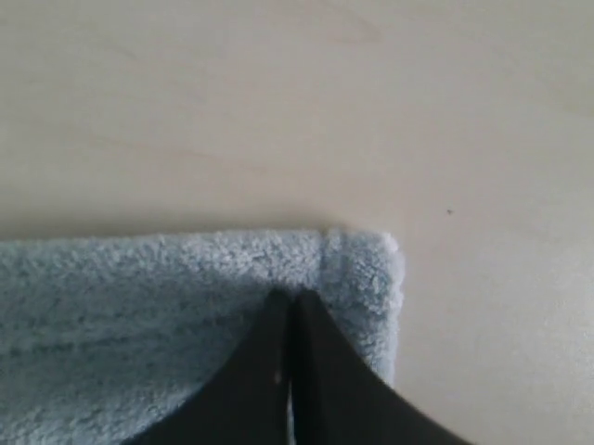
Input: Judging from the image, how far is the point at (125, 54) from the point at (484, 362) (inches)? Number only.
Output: 5.1
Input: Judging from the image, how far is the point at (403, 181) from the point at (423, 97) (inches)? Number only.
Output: 1.0
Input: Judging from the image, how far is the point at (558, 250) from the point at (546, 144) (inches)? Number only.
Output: 1.3
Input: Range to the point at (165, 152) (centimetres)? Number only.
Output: 11.1
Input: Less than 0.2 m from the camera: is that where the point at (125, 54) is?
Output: yes
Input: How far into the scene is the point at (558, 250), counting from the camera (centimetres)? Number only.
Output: 14.2
